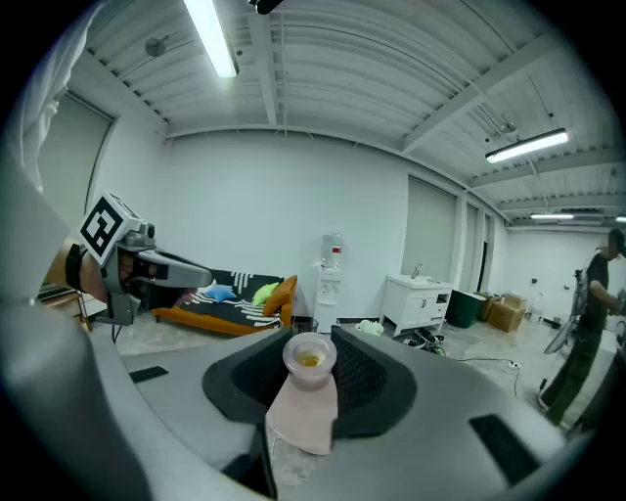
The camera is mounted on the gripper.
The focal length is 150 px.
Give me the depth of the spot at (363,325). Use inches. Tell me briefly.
In this image, the depth of the spot at (363,325) is roughly 27.0 inches.

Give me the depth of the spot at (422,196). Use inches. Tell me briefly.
In this image, the depth of the spot at (422,196) is roughly 90.1 inches.

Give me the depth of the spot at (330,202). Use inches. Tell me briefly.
In this image, the depth of the spot at (330,202) is roughly 75.9 inches.

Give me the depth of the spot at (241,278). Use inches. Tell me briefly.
In this image, the depth of the spot at (241,278) is roughly 71.0 inches.

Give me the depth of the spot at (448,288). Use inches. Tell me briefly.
In this image, the depth of the spot at (448,288) is roughly 70.2 inches.

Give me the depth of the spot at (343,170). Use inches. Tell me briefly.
In this image, the depth of the spot at (343,170) is roughly 75.3 inches.

